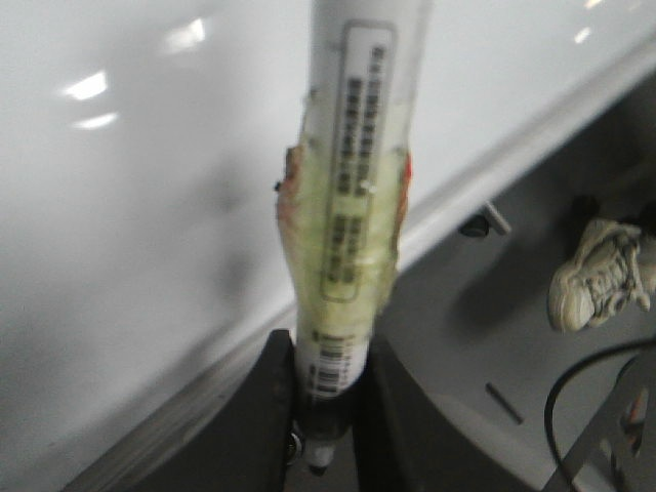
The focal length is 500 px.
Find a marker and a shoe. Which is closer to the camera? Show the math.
Marker: at (357, 195), depth ~ 7.0 cm
Shoe: at (605, 272), depth ~ 89.4 cm
Compare the depths: 7.0 < 89.4
Answer: marker
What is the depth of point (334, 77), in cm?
6.3
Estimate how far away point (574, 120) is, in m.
0.217
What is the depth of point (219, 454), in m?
0.067
